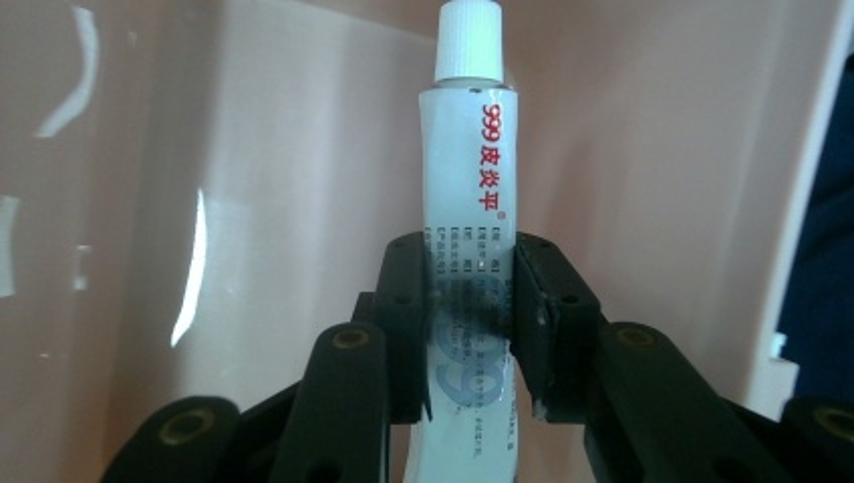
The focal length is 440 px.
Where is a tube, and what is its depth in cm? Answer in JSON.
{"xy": [468, 151], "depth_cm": 9.5}
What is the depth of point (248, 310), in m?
0.177
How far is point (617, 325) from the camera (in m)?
0.076
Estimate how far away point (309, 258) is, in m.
0.181
